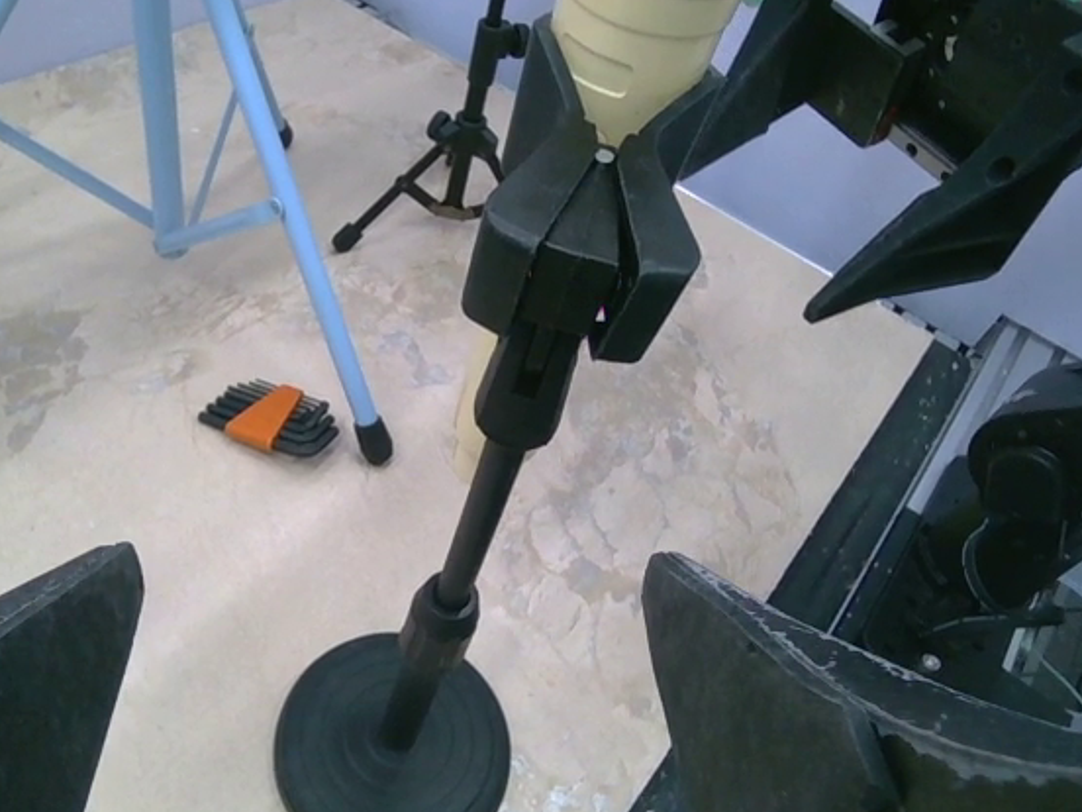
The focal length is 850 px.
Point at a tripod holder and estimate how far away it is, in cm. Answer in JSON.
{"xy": [465, 138], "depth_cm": 59.7}
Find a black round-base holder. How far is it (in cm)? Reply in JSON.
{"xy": [389, 809], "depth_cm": 36.7}
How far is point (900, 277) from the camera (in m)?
0.329
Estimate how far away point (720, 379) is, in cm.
60.4
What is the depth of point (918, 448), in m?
0.594
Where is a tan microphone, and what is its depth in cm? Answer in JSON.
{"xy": [649, 0], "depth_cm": 15.8}
